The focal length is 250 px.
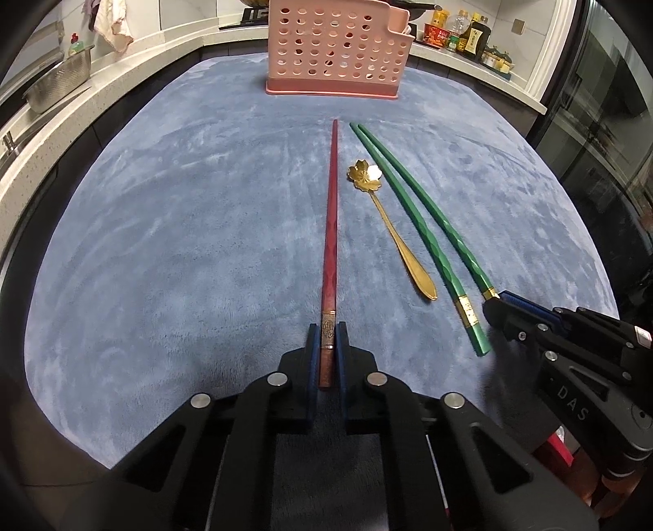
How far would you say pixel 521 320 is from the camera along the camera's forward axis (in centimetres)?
11.3

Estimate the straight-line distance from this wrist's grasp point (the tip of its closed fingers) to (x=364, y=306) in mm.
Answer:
25

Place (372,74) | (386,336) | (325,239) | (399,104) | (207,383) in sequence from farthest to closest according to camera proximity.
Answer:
(399,104) → (372,74) → (325,239) → (386,336) → (207,383)

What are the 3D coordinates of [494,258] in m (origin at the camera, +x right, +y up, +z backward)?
(0.130, 0.005, -0.165)

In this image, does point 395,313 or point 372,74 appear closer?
point 395,313

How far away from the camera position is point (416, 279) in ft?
0.47

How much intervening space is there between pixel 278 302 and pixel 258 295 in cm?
1.2

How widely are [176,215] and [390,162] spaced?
0.591 feet

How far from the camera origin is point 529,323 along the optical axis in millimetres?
107

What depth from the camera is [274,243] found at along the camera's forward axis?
15.0cm

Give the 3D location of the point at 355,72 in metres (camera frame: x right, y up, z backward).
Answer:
(0.036, 0.246, -0.250)

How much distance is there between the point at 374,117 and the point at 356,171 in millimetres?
128

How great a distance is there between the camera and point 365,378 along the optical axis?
75 mm

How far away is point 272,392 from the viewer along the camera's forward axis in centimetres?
6.8

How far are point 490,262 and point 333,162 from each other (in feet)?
0.49

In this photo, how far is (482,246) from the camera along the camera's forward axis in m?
0.17

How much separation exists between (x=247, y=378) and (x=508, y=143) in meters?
0.47

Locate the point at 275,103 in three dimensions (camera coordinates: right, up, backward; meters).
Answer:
(-0.061, 0.191, -0.248)

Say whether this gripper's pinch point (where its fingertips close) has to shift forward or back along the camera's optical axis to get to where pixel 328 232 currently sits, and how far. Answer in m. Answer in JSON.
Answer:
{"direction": "forward", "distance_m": 0.028}

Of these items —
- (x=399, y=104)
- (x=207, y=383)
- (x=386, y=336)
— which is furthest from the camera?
(x=399, y=104)

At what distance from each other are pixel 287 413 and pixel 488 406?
12.4 cm

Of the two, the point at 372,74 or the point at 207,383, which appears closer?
the point at 207,383

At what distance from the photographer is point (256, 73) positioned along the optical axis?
31.2 cm

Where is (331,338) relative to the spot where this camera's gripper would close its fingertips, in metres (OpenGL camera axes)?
(0.002, -0.002, 0.006)

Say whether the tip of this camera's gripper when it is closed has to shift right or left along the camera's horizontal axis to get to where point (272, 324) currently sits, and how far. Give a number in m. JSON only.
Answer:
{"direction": "left", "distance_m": 0.028}

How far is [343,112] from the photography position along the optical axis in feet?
0.81

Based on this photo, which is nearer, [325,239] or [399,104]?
[325,239]
